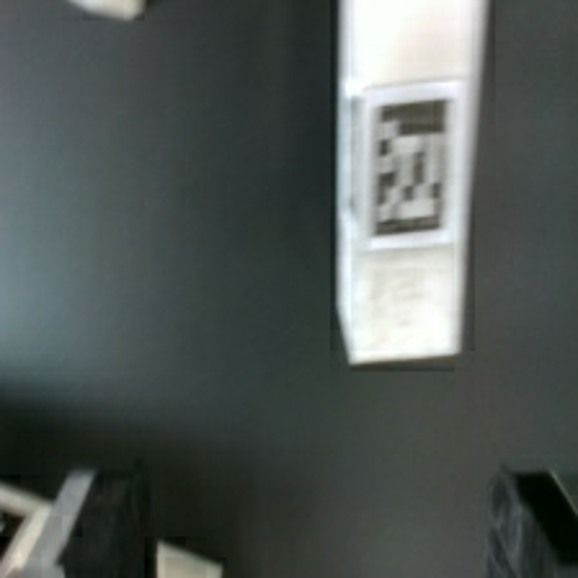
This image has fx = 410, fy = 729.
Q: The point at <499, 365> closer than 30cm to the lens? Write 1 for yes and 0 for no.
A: 1
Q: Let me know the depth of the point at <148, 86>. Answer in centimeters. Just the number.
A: 13.1
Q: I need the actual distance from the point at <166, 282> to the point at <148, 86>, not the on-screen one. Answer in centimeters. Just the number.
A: 3.7
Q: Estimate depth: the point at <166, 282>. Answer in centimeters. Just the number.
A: 14.1
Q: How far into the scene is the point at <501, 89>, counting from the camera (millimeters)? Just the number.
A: 136
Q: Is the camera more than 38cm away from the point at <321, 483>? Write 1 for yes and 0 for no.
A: 0
